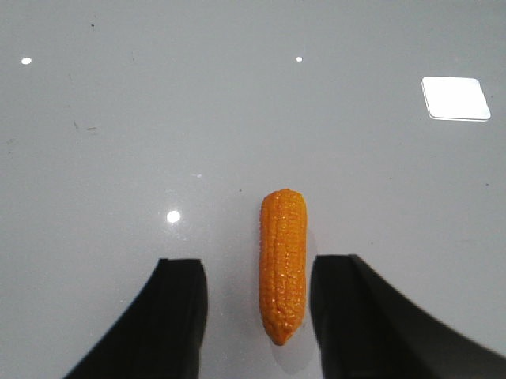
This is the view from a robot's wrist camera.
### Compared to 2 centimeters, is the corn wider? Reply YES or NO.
YES

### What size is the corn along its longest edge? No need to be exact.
approximately 13 centimeters

